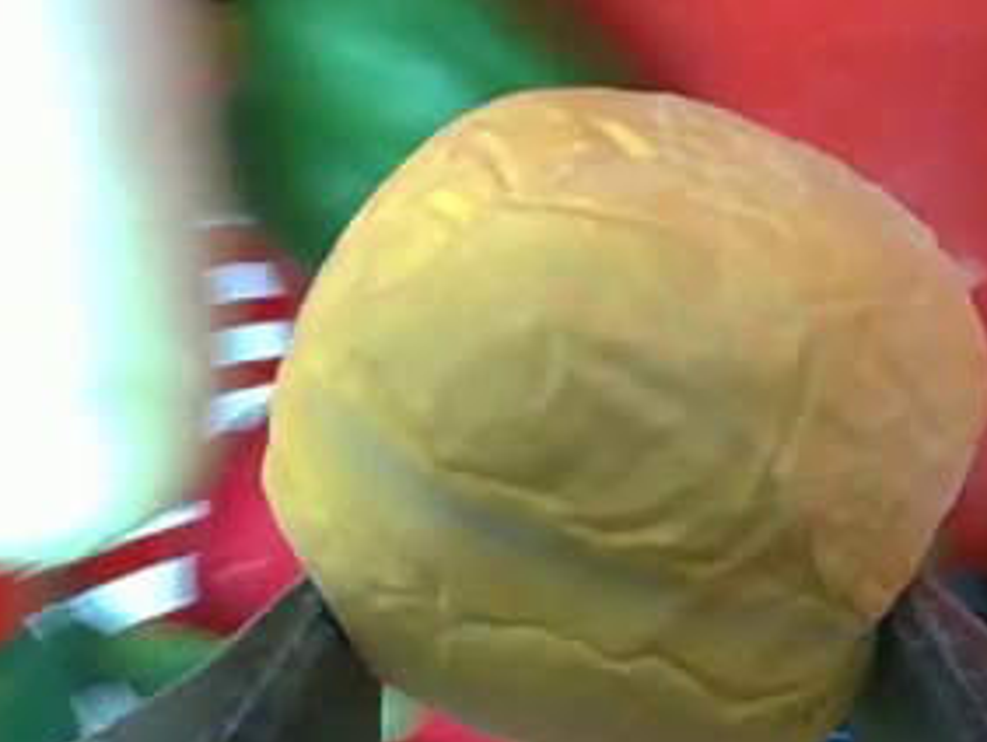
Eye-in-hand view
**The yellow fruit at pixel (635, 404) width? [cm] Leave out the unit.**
5.2

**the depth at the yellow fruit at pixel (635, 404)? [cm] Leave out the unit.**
10.7

